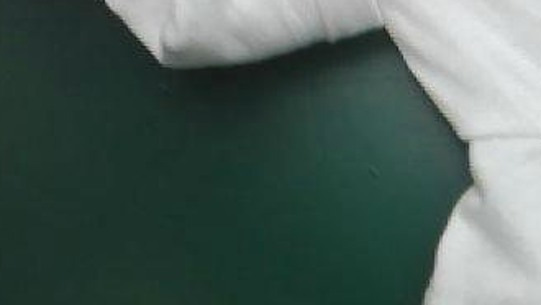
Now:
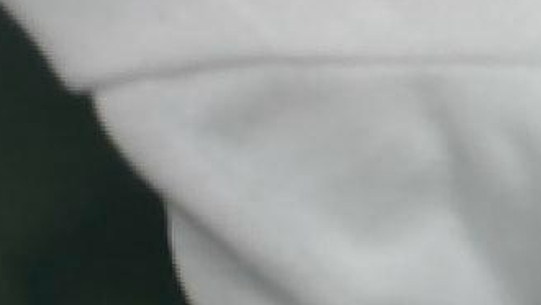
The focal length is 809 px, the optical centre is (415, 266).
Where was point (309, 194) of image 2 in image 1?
[529, 219]
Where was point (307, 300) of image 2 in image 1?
[527, 260]
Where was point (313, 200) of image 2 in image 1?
[531, 222]
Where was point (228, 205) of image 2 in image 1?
[499, 220]
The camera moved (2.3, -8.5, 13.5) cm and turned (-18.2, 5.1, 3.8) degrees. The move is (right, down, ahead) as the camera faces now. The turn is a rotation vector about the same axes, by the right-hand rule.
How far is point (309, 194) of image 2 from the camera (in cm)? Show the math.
Match in image 1: (529, 219)
Lens distortion: small
Corrected for the turn = (529, 219) rotated by (18.2, -5.1, -3.8) degrees = (449, -57)
Parallax in y = -57 − 194 = -251 px
Pixels from centre = -57 − 266 = -323 px
Depth = (focal length × move down − pixels from centre × move ahead) ÷ parallax = (809 × (-8.5) − (-323) × 13.5) ÷ (-251) = (-6876.5 − (-4360.5)) ÷ (-251) = -2516 ÷ (-251) = 10.0 cm
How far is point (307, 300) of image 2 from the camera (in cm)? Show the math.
Match in image 1: (527, 260)
Lens distortion: small
Corrected for the turn = (527, 260) rotated by (18.2, -5.1, -3.8) degrees = (448, -11)
Parallax in y = -11 − 300 = -311 px
Pixels from centre = -11 − 266 = -277 px
Depth = (focal length × move down − pixels from centre × move ahead) ÷ parallax = (809 × (-8.5) − (-277) × 13.5) ÷ (-311) = (-6876.5 − (-3739.5)) ÷ (-311) = -3137 ÷ (-311) = 10.1 cm
